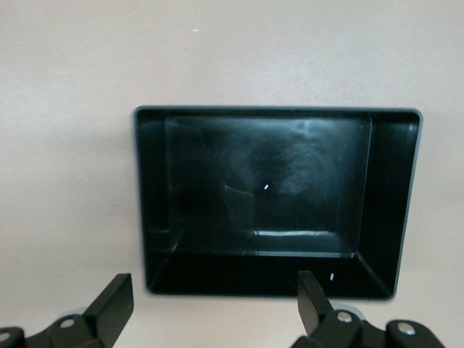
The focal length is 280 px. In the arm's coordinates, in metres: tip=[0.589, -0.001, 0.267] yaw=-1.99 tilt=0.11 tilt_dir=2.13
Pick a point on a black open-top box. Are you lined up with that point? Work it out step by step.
Black open-top box: at (268, 196)
Where the gripper would land: (235, 177)
Gap right in the image ~ 0.051 m
Gap up in the image ~ -0.030 m
Image right, in the arm's axes = (cos(yaw), sin(yaw)) = (cos(-1.99), sin(-1.99)) = (-0.407, -0.913)
Image up, in the arm's axes = (-sin(yaw), cos(yaw)) = (0.913, -0.407)
Move = gap right * image right + gap up * image up = 0.051 * (-0.407, -0.913) + (-0.030) * (0.913, -0.407) = (-0.048, -0.034) m
Target = tip + move = (0.589, -0.001) + (-0.048, -0.034) = (0.541, -0.035) m
Distance to move = sqrt((-0.048)**2 + (-0.034)**2) = 0.059 m
Lined up (within 0.02 m)? 0.059 >= 0.02, so no
